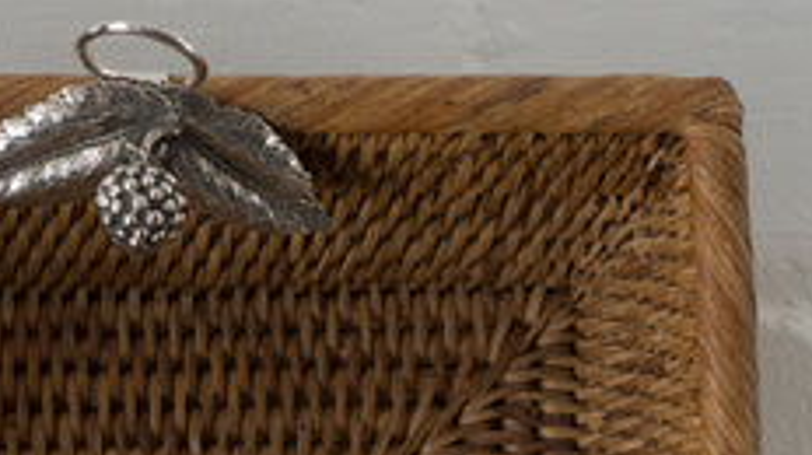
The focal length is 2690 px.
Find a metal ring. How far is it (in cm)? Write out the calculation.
Position in the image: (148, 36)
Edge pixels: (75, 43), (204, 64)
Apparent size = √((204 - 75)² + (64 - 43)²) = 131 px
True size ≈ 2.5 cm
Distance = focal length × true size / apparent size = 2690 × 2.5 / 131 = 51.3 cm
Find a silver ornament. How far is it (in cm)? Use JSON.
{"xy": [141, 152], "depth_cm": 50.6}
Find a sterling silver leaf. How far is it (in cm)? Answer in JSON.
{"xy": [61, 141], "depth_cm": 50.7}
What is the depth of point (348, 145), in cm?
52.0
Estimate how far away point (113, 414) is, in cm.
56.6
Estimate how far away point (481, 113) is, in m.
0.516
